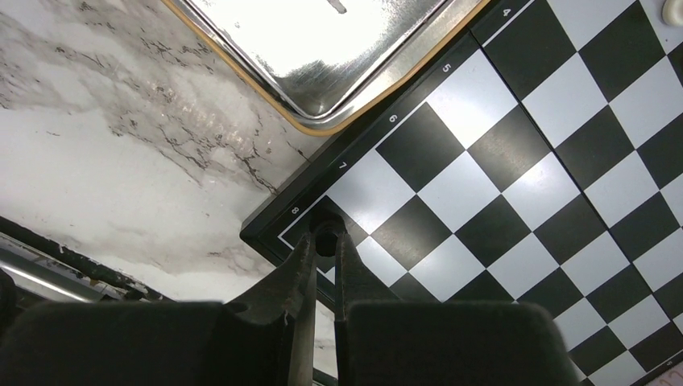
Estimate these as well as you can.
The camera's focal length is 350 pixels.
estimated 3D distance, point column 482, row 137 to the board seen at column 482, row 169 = 0.016 m.
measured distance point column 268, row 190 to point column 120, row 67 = 0.086 m.
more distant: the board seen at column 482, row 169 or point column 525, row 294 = Point column 525, row 294.
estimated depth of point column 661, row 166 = 0.180 m.
